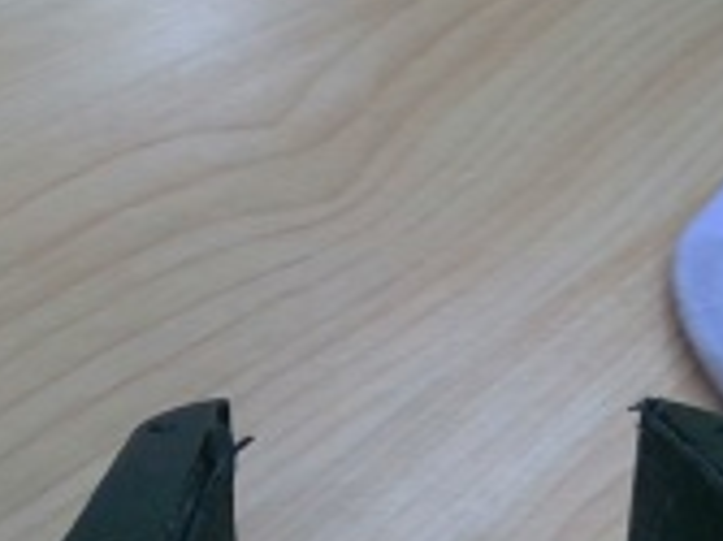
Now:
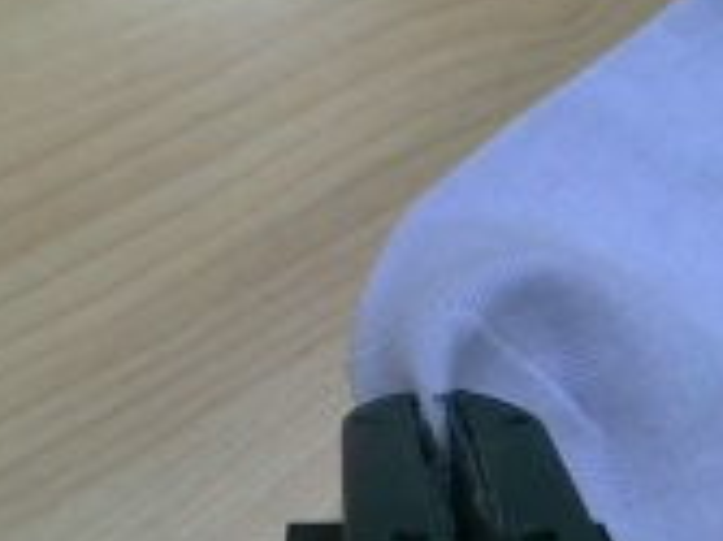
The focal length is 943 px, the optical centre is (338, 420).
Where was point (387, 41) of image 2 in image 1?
[98, 236]
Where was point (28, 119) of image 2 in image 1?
out of view
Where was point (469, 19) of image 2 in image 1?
[207, 200]
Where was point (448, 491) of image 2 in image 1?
on the gripper
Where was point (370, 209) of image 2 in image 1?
[47, 475]
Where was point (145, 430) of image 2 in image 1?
out of view
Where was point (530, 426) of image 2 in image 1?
on the gripper
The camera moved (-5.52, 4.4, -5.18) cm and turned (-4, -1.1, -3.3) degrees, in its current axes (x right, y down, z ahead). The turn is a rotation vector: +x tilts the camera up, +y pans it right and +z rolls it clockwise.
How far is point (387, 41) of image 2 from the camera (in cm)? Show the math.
In image 1: (98, 236)
Lens distortion: small
Without the rotation = (98, 236) rotated by (4, 1.1, 3.3) degrees = (126, 154)
Disparity in x = 126 - 387 = -261 px
Pixels from centre = 126 - 338 = -212 px
Depth = (focal length * move right - pixels from centre * move ahead) / disparity = (943 * (-5.52) - (-212) * (-5.18)) / (-261) = (-5205.36 - 1098.16) / (-261) = -6303.52 / (-261) = 24.2 cm
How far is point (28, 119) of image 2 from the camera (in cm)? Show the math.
In image 1: out of view, so can't triangulate
Depth: about 22.2 cm
